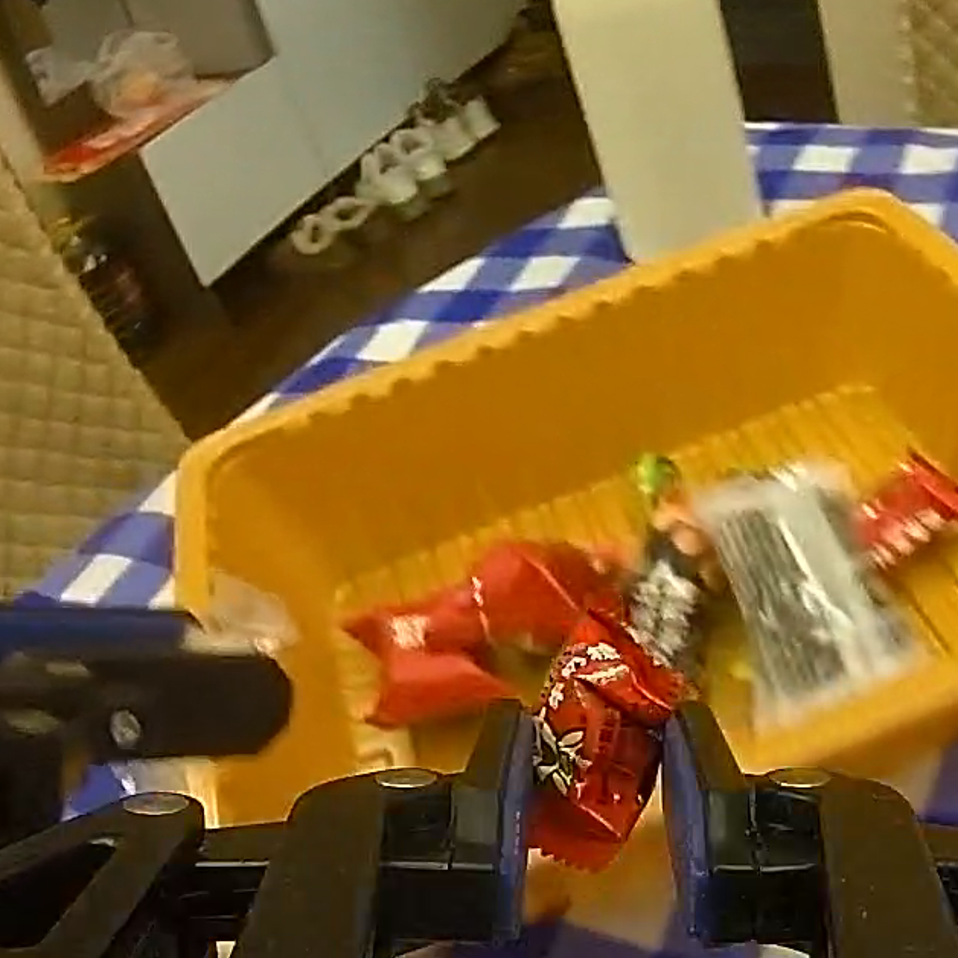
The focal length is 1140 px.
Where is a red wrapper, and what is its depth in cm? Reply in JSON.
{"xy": [611, 696], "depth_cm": 14.1}
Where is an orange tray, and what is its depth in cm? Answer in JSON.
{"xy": [823, 332], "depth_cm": 41.2}
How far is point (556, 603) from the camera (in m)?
0.325
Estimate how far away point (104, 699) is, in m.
0.156
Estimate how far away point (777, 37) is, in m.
2.638
